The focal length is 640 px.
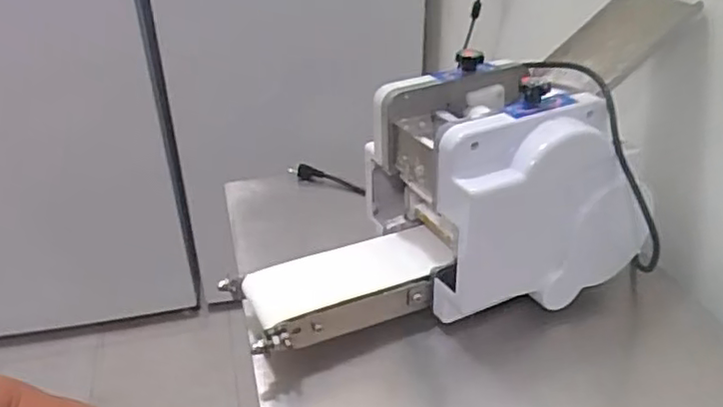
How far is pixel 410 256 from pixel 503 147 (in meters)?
0.214

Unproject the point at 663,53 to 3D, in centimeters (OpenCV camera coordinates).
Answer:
(41.3, -20.5, 87.7)

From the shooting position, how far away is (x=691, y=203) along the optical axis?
0.878 meters

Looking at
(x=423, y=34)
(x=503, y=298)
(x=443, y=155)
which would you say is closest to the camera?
(x=443, y=155)

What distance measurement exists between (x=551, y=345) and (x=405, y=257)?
0.716 feet

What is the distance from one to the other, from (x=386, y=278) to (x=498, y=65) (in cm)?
33.0

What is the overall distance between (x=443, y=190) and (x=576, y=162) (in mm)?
162

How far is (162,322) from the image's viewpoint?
204.5 centimetres

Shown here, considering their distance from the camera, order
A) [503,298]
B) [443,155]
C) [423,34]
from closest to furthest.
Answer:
[443,155] < [503,298] < [423,34]

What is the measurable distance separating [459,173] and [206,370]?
152.7 cm

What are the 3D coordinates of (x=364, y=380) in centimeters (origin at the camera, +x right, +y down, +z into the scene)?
(0.4, 21.6, 78.2)

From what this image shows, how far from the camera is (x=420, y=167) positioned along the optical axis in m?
0.796

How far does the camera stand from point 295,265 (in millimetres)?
840

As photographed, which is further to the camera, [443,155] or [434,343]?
[434,343]

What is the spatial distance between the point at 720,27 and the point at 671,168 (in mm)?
195

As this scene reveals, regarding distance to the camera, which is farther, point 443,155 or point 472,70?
point 472,70

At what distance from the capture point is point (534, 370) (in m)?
0.792

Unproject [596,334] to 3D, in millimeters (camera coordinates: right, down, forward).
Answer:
(305, 170, 831)

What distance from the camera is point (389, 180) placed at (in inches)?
36.16

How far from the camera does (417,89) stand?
0.841 metres

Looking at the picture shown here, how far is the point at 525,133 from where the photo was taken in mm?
738

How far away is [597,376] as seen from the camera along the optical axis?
0.784 m

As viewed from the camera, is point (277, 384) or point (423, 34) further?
point (423, 34)
